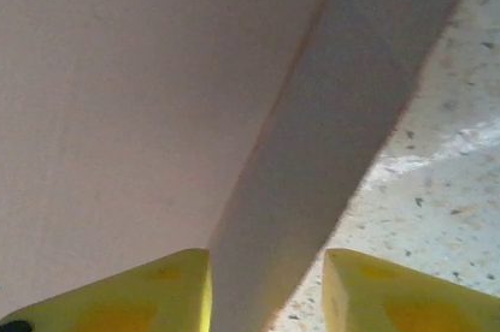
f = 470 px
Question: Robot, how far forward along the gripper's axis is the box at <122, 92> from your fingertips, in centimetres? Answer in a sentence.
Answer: Projected onto the approach axis, the distance from the fingertips to the box at <122, 92> comes to 4.1 cm.

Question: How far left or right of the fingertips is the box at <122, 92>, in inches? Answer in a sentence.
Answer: I need to move sideways to line up with the box at <122, 92>, and the move is 1.4 in left.

